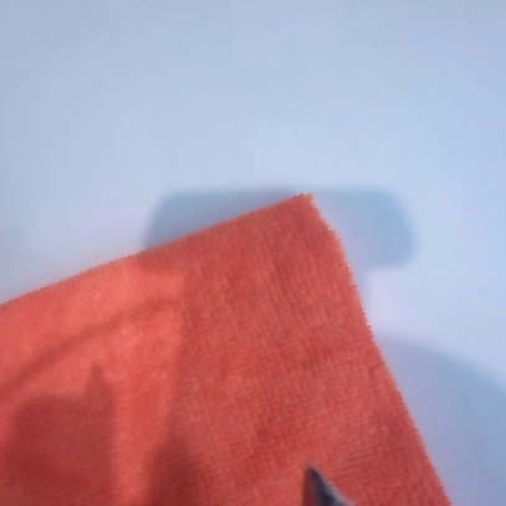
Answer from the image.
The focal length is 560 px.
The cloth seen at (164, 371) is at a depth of seventeen centimetres.
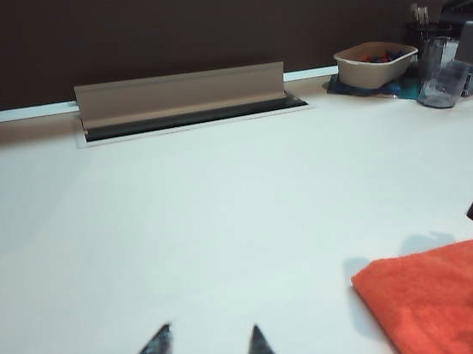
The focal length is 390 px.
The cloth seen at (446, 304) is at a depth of twenty-eight centimetres.
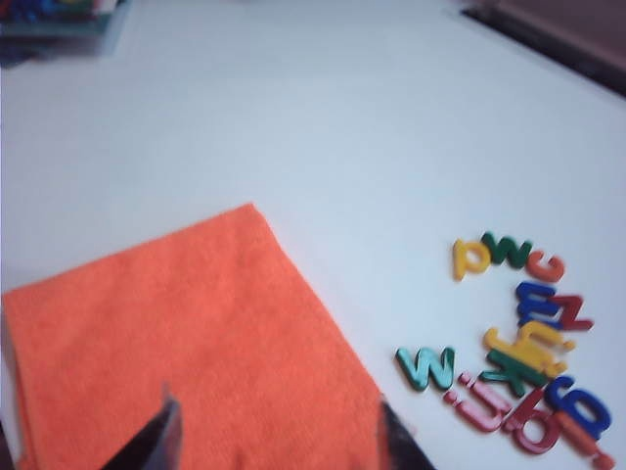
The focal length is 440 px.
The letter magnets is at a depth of twenty-six centimetres.
